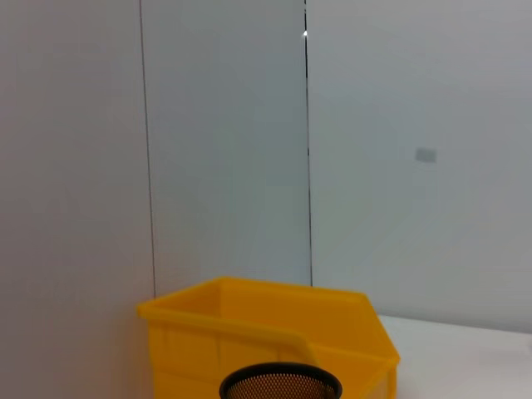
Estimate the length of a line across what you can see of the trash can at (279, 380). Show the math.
Physical span ≈ 8.0 cm
Edge pixels: (224, 380), (338, 380)
Apparent span = 338 − 224 = 114 px
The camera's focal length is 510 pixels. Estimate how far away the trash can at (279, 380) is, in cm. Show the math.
Depth = focal length × physical span / apparent span = 510 × 8.0 / 114 = 35.8 cm
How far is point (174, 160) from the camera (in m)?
0.570
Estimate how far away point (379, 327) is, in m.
0.500
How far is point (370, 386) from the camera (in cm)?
43.2
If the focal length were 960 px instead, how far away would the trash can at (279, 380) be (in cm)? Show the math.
Depth = focal length × physical span / apparent span = 960 × 8.0 / 114 = 67.4 cm
